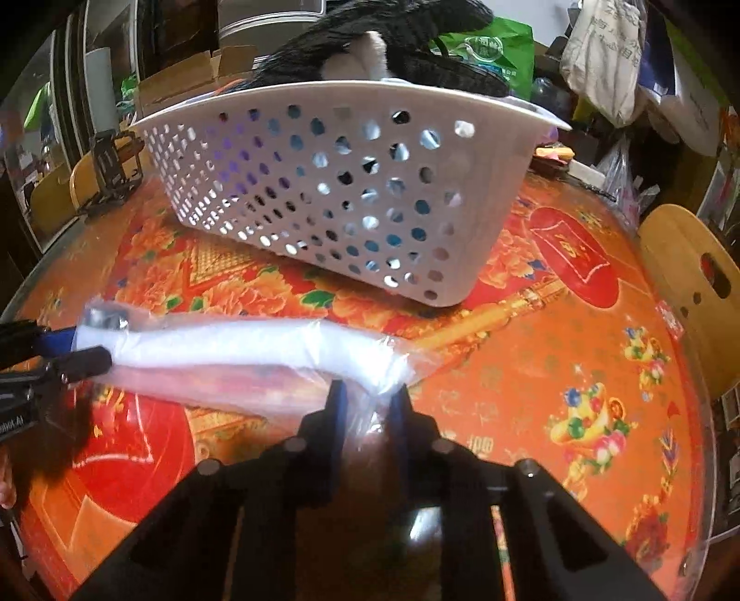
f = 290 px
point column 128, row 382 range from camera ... 124 mm
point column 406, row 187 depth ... 105 mm
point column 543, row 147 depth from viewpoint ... 360 mm
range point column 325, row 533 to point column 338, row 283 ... 145 mm
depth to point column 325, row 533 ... 93 mm
